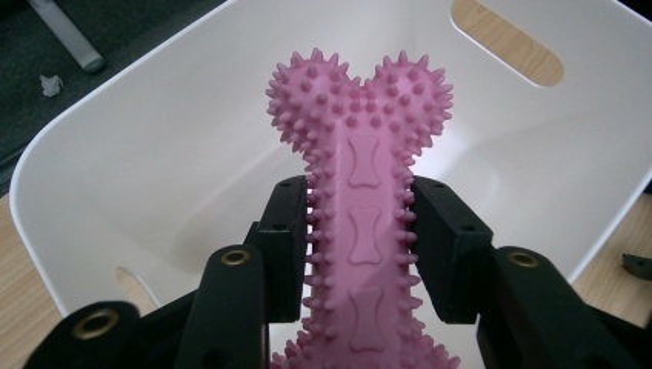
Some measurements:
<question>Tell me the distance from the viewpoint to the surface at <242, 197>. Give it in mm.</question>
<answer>270</answer>
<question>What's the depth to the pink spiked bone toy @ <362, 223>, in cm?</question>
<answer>7.5</answer>
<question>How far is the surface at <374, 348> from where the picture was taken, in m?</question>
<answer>0.068</answer>
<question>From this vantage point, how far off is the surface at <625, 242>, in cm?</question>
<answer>26.6</answer>
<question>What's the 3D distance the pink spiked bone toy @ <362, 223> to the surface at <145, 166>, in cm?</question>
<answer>15.8</answer>
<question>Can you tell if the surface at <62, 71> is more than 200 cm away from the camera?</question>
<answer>no</answer>
